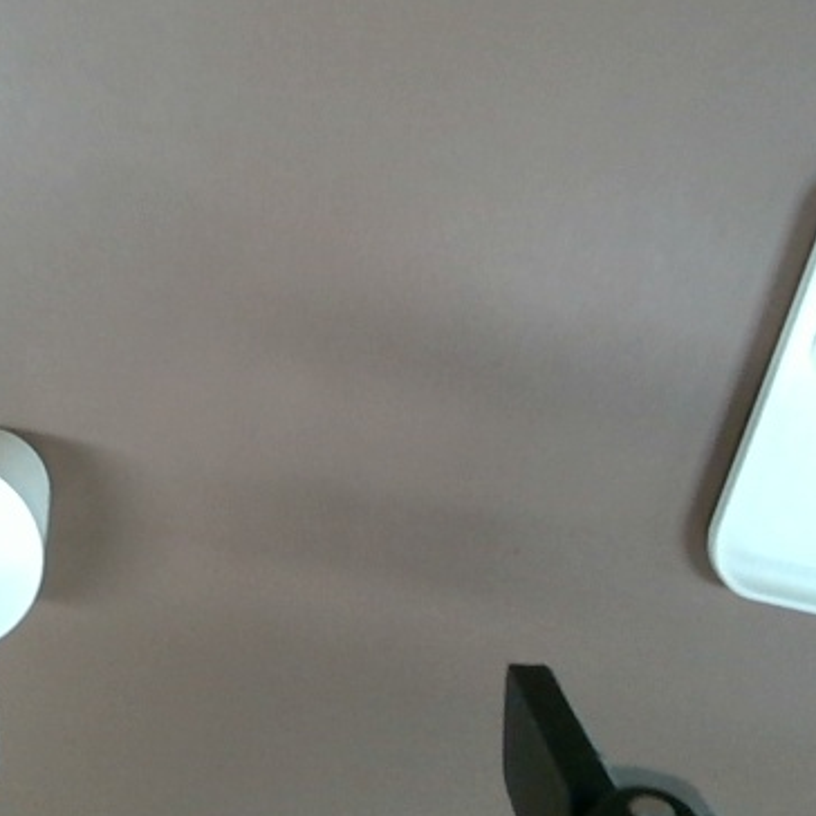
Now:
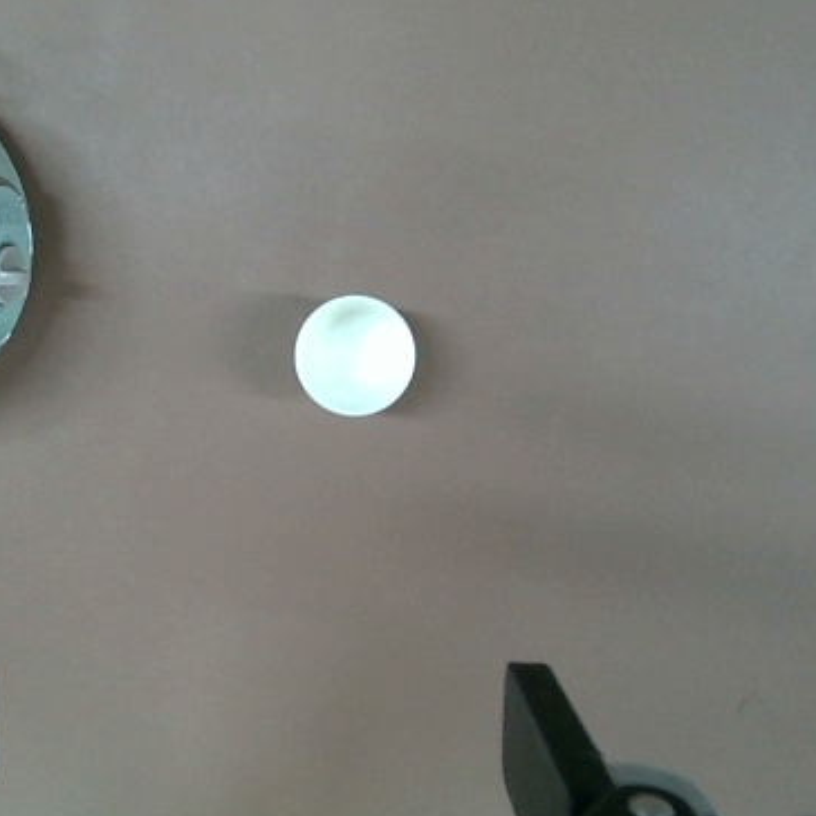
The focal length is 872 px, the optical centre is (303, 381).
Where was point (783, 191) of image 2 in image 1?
[644, 301]
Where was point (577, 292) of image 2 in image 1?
[339, 426]
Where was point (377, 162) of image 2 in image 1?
[29, 189]
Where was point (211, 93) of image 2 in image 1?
out of view
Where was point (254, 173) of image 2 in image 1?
out of view
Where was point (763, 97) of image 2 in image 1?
[632, 158]
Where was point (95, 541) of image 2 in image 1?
out of view
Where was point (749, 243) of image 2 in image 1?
[592, 371]
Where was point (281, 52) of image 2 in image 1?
out of view
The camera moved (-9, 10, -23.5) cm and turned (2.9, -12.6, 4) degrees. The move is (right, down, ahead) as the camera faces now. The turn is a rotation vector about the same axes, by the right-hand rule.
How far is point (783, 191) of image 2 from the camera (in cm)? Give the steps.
In image 1: (644, 301)
Lens distortion: small
Without the rotation = (644, 301) rotated by (-2.9, 12.6, -4) degrees = (882, 305)
Parallax in y = 305 - 191 = 114 px
Pixels from centre = 305 - 381 = -76 px
Depth = (focal length * move down - pixels from centre * move ahead) / parallax = (872 * 10 - (-76) * (-23.5)) / 114 = (8720 - 1786) / 114 = 6934 / 114 = 60.8 cm
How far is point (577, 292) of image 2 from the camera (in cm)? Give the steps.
In image 1: (339, 426)
Lens distortion: small
Without the rotation = (339, 426) rotated by (-2.9, 12.6, -4) degrees = (541, 463)
Parallax in y = 463 - 292 = 171 px
Pixels from centre = 463 - 381 = 82 px
Depth = (focal length * move down - pixels from centre * move ahead) / parallax = (872 * 10 - 82 * (-23.5)) / 171 = (8720 - (-1927)) / 171 = 10647 / 171 = 62.3 cm
